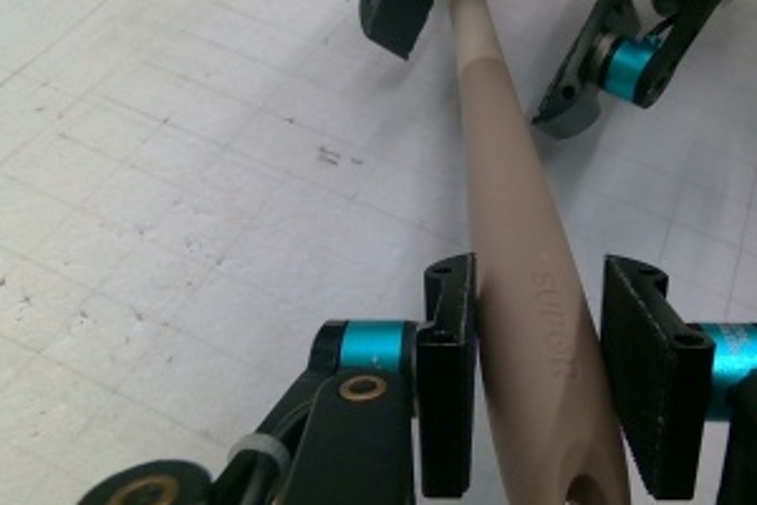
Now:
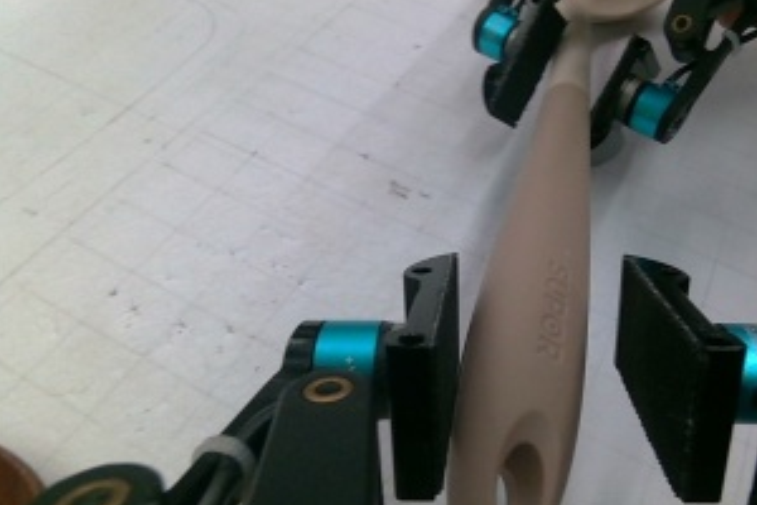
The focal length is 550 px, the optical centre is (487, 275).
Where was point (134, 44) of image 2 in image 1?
out of view
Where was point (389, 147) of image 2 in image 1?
[318, 110]
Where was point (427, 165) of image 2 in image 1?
[359, 128]
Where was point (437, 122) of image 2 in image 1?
[370, 81]
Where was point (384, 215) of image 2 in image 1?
[312, 185]
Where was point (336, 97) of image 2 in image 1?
[258, 56]
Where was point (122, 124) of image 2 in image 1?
[9, 92]
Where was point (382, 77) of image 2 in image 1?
[309, 32]
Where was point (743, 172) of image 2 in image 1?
[699, 126]
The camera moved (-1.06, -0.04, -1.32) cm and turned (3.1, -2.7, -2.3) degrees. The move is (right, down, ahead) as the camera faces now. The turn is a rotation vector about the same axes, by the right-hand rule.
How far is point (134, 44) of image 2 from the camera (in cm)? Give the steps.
In image 1: out of view, so can't triangulate
Depth: about 23.0 cm
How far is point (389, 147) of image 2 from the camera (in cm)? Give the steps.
In image 1: (318, 110)
Lens distortion: small
Corrected for the turn = (318, 110) rotated by (-3.1, 2.7, 2.3) degrees = (354, 138)
Shift in x = 354 - 389 = -35 px
Pixels from centre = 354 - 487 = -133 px
Depth = (focal length * move right - pixels from centre * move ahead) / shift = (550 * (-1.06) - (-133) * (-1.32)) / (-35) = (-583 - 175.56) / (-35) = -758.56 / (-35) = 21.7 cm
